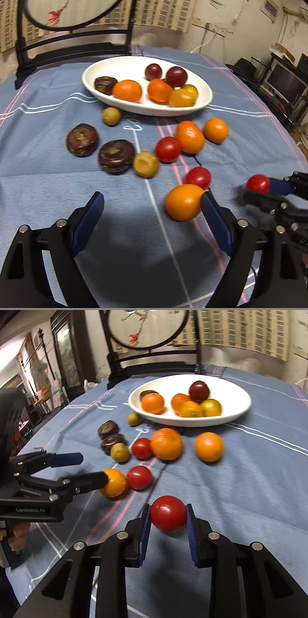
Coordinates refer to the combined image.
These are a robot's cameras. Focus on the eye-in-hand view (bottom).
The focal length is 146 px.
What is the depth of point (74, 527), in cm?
14.6
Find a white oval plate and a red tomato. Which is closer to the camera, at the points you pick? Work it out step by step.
White oval plate: at (239, 391), depth ≈ 26.9 cm
Red tomato: at (168, 513), depth ≈ 10.1 cm
Depths: 10.1 < 26.9
Closer to the camera: red tomato
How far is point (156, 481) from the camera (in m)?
0.18
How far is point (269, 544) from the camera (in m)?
0.11
